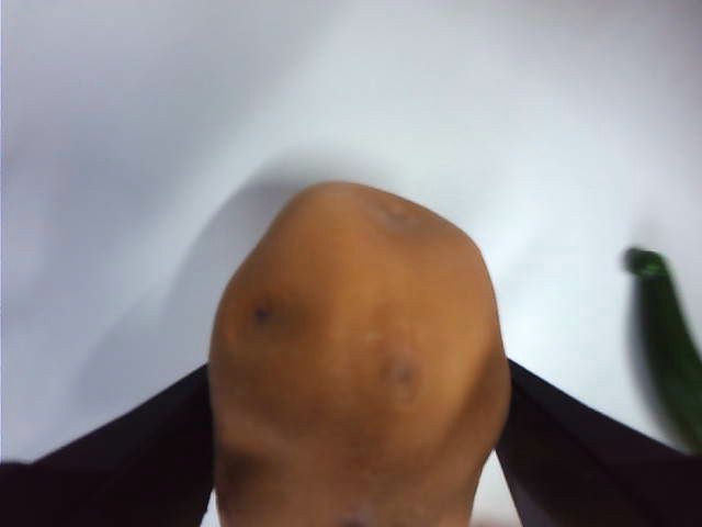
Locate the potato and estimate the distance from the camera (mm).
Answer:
[357,361], 75 mm

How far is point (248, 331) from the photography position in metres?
0.084

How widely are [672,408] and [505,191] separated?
93 mm

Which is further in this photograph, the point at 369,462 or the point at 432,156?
the point at 432,156

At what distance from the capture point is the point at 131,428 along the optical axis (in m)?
0.089

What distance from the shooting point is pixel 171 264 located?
0.532 feet

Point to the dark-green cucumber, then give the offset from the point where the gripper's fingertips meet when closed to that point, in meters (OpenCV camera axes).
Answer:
[668,340], offset (0.102, -0.002, 0.033)

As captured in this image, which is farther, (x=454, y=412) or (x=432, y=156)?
(x=432, y=156)

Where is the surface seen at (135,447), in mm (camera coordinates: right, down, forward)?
(-37, 30, 83)

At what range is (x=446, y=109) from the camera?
16.7cm

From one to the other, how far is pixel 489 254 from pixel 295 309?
0.108 meters

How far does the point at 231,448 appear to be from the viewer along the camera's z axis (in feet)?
0.284

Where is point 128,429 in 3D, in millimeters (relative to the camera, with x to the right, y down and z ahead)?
(-41, 29, 89)

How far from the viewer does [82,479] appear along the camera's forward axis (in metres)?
0.069

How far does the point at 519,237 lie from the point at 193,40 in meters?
0.125

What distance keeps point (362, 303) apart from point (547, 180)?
119 mm

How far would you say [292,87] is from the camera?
0.162m

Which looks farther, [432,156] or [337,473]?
[432,156]

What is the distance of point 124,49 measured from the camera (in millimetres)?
156
